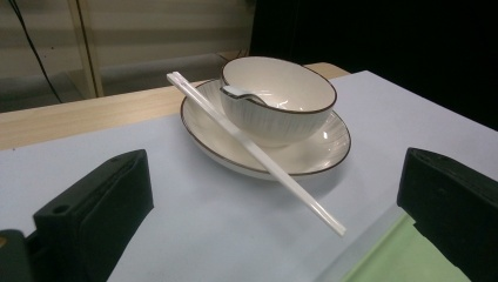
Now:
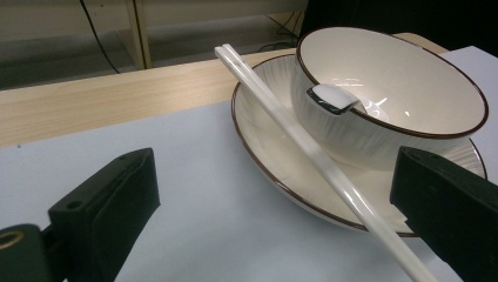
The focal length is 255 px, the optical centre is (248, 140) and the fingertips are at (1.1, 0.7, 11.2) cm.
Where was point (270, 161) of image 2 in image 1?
[213, 147]
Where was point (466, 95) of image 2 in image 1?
[326, 89]
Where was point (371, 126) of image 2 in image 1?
[264, 109]
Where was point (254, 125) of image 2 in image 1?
[198, 125]
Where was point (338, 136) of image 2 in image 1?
[249, 121]
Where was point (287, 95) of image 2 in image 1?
[219, 103]
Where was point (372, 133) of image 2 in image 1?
[265, 114]
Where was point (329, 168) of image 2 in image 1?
[246, 141]
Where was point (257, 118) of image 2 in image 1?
[200, 120]
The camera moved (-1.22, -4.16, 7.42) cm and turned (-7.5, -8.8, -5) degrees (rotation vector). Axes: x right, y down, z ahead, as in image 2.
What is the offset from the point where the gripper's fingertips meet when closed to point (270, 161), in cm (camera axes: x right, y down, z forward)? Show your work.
Match in image 1: (213, 147)
Lens distortion: small
Without the rotation = (213, 147) rotated by (7.5, 8.8, 5) degrees = (253, 112)
Parallax in y = 112 - 161 = -49 px
Pixels from centre = 112 - 140 = -28 px
Depth = (focal length * move down - pixels from centre * move ahead) / parallax = (255 * (-4.16) - (-28) * 7.42) / (-49) = (-1060.8 - (-207.76)) / (-49) = -853.04 / (-49) = 17.4 cm
Right of the camera = (x - centre x) * depth / focal length = (270 - 248) * 17.4 / 255 = 1.5 cm
Down from the camera = (y - centre y) * depth / focal length = (161 - 140) * 17.4 / 255 = 1.4 cm
From the fingertips = (right, down, depth) - fingertips = (1.5, 1.4, 17.4) - (1.1, 0.7, 11.2) = (0.4, 0.7, 6.2) cm
Would closing now pinch that exact spot? no
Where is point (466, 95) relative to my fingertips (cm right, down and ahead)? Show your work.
Match in image 1: (326, 89)
Lens distortion: small
Without the rotation = (326, 89) rotated by (7.5, 8.8, 5) degrees = (381, 58)
Parallax in x = 381 - 466 = -85 px
Pixels from centre = 381 - 248 = 133 px
Depth = (focal length * move right - pixels from centre * move ahead) / parallax = (255 * (-1.22) - 133 * 7.42) / (-85) = (-311.1 - 986.86) / (-85) = -1297.96 / (-85) = 15.3 cm
Right of the camera ~ 13.3 cm
Down from the camera ~ -2.7 cm
From the fingertips = (right, down, depth) - fingertips = (13.3, -2.7, 15.3) - (1.1, 0.7, 11.2) = (12.2, -3.4, 4.1) cm
Would closing now pinch that exact spot? no
